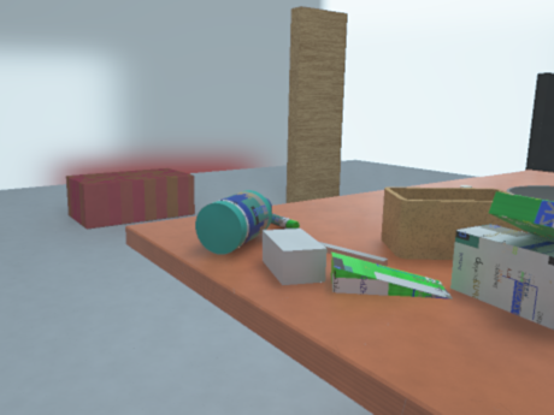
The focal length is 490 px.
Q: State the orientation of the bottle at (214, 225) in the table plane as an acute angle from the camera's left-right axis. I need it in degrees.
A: approx. 69°
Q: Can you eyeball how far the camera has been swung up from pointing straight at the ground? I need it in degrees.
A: approx. 78°
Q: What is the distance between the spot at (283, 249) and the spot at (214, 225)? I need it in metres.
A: approx. 0.117 meters
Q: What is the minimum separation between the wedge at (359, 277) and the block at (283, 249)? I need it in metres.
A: approx. 0.006 meters
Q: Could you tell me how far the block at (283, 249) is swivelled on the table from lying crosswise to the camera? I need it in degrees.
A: approx. 73°
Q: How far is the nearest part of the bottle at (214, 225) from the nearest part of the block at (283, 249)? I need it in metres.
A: approx. 0.024 meters
